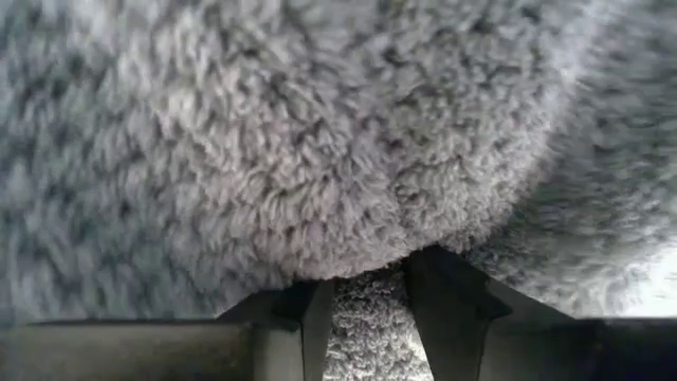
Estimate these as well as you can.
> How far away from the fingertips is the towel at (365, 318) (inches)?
0.8 inches
